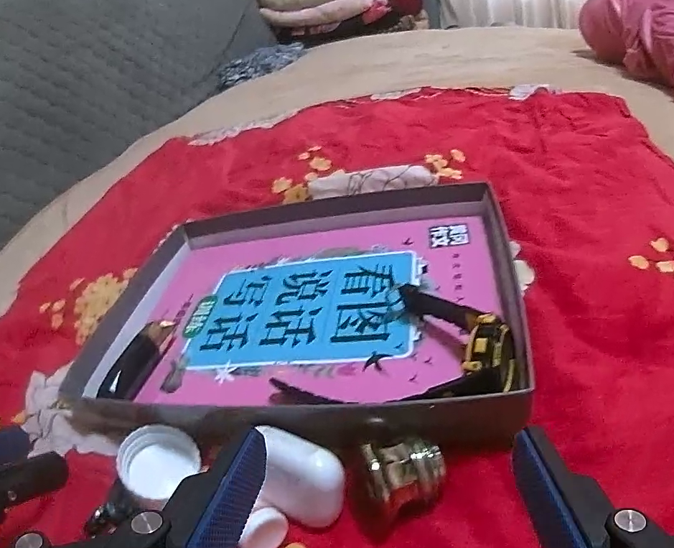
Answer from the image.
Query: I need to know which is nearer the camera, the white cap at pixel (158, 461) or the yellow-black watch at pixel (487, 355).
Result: yellow-black watch
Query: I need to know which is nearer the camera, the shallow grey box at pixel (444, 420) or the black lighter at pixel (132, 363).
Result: shallow grey box
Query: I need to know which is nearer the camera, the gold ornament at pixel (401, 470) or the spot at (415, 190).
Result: gold ornament at pixel (401, 470)
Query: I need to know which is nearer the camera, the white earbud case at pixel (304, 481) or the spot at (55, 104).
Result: white earbud case at pixel (304, 481)
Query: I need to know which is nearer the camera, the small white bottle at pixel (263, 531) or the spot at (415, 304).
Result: small white bottle at pixel (263, 531)
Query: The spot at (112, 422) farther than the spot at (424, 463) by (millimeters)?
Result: 80
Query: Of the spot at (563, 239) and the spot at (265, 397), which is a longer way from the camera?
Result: spot at (563, 239)
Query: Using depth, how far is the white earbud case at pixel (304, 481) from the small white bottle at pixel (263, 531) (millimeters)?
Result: 32
